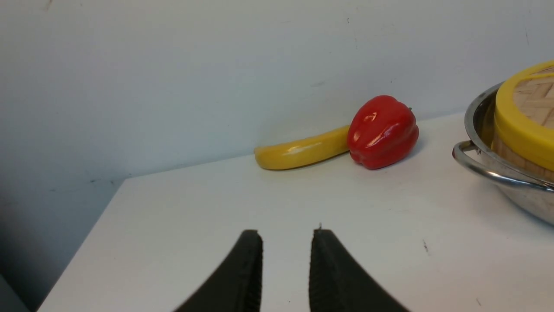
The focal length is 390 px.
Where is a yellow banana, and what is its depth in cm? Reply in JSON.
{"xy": [295, 154], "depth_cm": 50.7}
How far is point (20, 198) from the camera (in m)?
0.638
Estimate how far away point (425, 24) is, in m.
0.510
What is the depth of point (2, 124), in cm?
56.5
